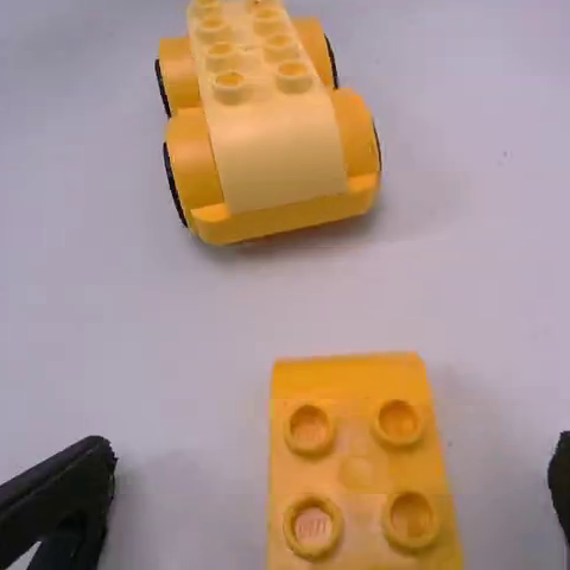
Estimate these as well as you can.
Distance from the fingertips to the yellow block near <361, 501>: 1.8 cm.
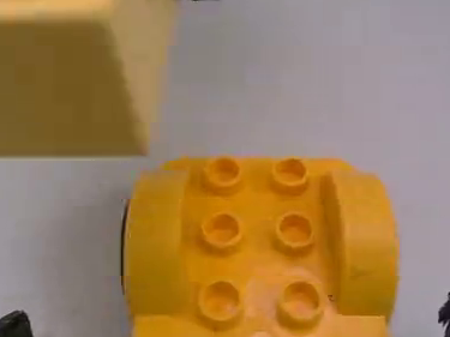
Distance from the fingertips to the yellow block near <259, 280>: 1.2 cm.
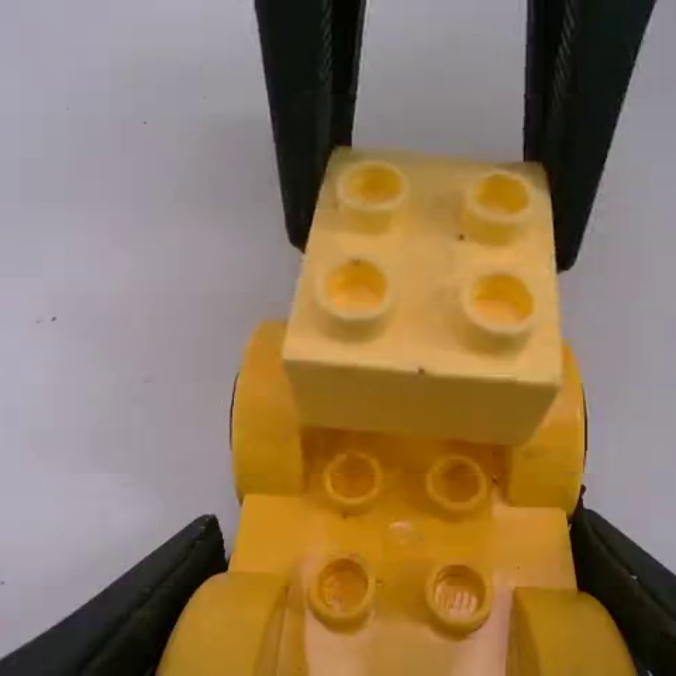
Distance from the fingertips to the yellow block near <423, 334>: 4.7 cm.
